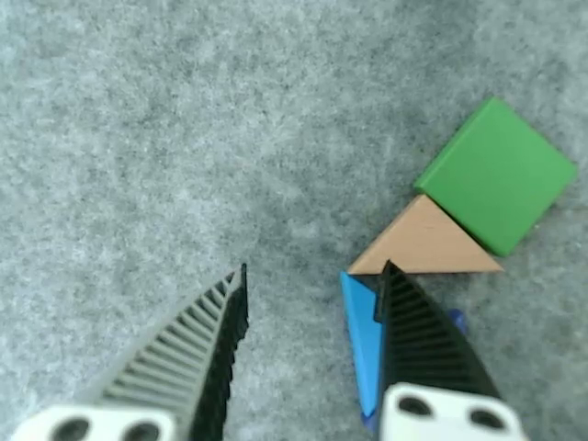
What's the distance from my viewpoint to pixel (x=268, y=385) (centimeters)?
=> 14.2 centimeters
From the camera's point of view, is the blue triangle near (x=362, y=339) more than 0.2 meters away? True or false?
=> False
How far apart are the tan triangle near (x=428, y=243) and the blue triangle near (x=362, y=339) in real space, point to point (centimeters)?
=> 3.7 centimeters
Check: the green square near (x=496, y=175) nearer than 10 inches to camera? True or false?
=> True
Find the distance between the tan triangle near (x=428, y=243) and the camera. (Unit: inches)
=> 5.0 inches
